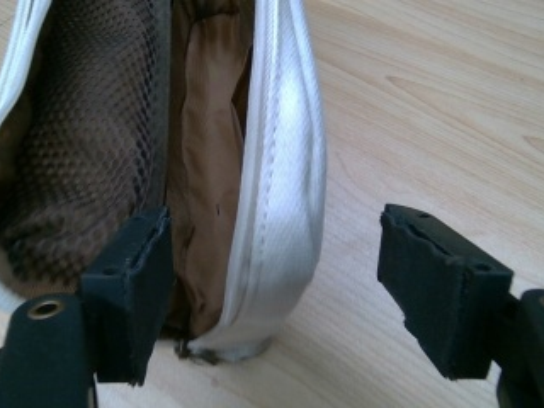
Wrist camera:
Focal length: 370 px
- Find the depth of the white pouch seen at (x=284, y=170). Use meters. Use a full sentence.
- From the lens, the white pouch seen at (x=284, y=170) is about 0.091 m away.
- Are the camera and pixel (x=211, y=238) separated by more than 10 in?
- no
